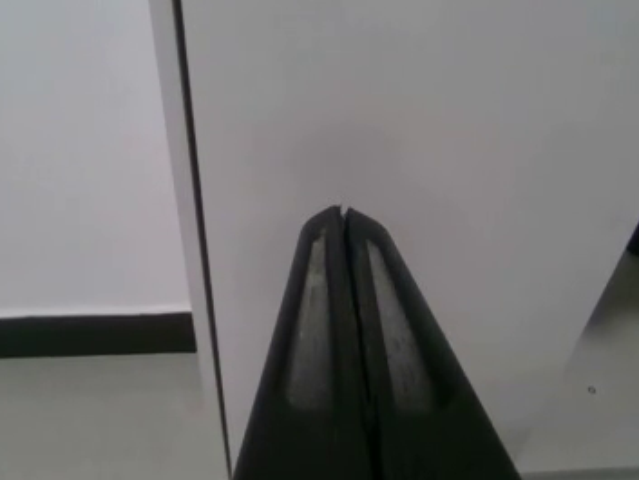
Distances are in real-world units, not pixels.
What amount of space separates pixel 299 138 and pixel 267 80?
0.105 feet

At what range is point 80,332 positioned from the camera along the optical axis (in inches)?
28.06

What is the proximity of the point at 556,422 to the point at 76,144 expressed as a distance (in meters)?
0.531

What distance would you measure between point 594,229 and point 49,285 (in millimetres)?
578

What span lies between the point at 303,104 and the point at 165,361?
565 mm

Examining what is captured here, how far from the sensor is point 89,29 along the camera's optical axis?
0.499 metres

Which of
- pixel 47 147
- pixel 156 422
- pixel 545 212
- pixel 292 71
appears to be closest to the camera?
pixel 292 71

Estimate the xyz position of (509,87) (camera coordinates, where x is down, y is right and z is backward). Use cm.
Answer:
(-6.8, 8.4, -26.9)

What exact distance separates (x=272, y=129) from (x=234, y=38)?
4.4cm

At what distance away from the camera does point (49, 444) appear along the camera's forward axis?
2.175ft

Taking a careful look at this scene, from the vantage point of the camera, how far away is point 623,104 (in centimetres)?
28.2

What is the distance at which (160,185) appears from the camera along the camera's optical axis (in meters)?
0.602

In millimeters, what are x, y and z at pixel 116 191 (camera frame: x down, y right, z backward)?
(-50, -208, -603)

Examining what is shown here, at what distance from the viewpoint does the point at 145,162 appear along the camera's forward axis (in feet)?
1.918

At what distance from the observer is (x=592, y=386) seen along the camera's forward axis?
60.2 cm

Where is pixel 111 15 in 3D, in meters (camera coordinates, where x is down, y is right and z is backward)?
(-0.187, -0.174, -0.493)

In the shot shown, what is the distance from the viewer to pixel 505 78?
0.265 meters

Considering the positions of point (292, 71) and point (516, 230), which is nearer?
point (292, 71)

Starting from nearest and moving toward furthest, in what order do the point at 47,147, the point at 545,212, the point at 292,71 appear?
the point at 292,71, the point at 545,212, the point at 47,147

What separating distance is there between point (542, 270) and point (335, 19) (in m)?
0.197

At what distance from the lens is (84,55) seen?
51.2 cm

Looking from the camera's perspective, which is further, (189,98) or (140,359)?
(140,359)

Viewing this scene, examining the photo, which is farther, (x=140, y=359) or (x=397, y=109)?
(x=140, y=359)
